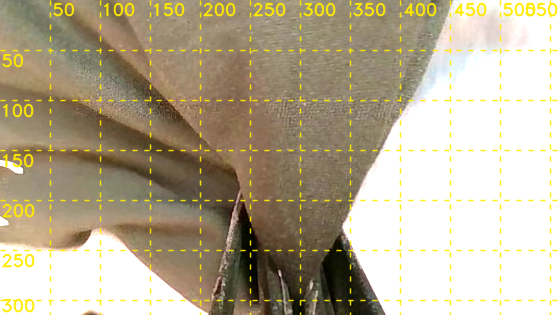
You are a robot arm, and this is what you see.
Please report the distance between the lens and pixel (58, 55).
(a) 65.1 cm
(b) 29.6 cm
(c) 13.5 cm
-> c
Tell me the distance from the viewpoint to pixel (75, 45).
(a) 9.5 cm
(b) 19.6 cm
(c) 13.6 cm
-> c
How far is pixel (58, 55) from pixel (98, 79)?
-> 1.4 cm.
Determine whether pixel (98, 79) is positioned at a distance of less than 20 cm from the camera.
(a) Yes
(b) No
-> a
